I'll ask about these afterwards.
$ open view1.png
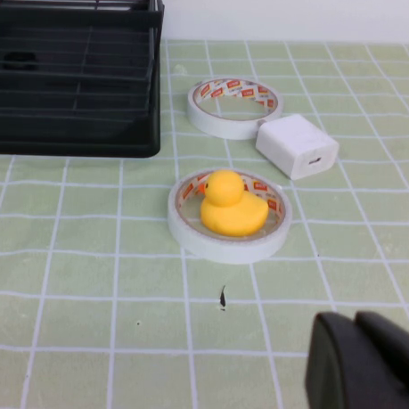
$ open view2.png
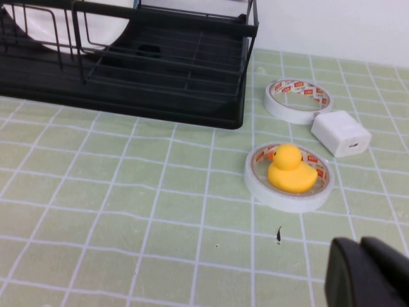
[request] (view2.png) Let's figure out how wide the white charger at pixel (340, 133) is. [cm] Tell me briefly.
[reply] 6.8 centimetres, roughly.
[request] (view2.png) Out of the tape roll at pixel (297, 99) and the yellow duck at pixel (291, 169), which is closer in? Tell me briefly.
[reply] The yellow duck, by the look of it.
